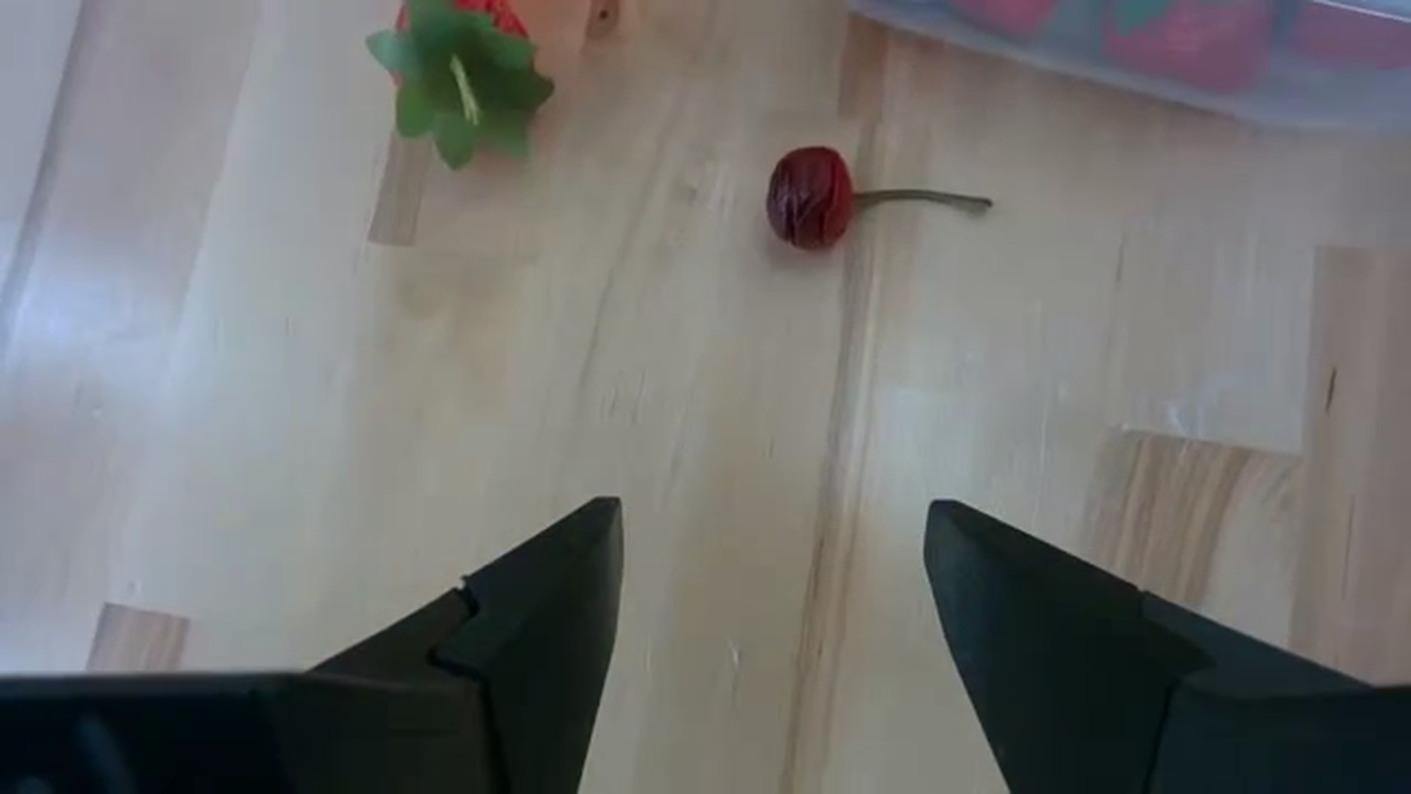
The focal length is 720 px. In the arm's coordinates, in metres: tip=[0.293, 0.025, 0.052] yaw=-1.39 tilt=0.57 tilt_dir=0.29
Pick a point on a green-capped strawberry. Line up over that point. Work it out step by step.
Green-capped strawberry: at (457, 51)
Going straight down, the gripper lands at: (774, 538)
Error right in the image ~ -0.066 m
Error up in the image ~ 0.101 m
Image right, in the arm's axes = (cos(yaw), sin(yaw)) = (cos(-1.39), sin(-1.39)) = (0.180, -0.984)
Image up, in the arm's axes = (-sin(yaw), cos(yaw)) = (0.984, 0.180)
Move = error right * image right + error up * image up = -0.066 * (0.180, -0.984) + 0.101 * (0.984, 0.180) = (0.088, 0.083) m
New position = tip + move = (0.293, 0.025) + (0.088, 0.083) = (0.381, 0.108) m
Length of the move = sqrt(0.088**2 + 0.083**2) = 0.121 m
Lined up to begin with (within 0.02 m)? 0.121 >= 0.02, so no
